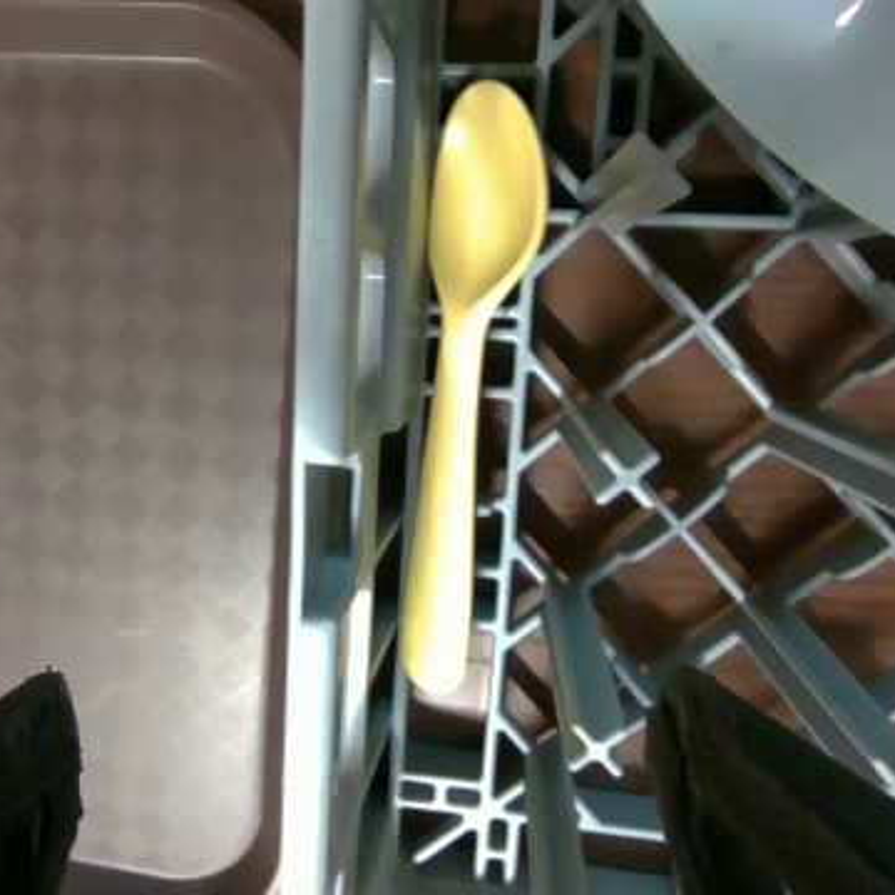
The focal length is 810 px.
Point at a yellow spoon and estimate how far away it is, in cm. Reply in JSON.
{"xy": [456, 374], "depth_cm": 20.8}
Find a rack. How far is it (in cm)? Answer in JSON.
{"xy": [334, 247], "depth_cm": 13.5}
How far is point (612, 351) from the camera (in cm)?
22.7
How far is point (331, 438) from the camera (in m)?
0.142
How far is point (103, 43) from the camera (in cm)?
23.4
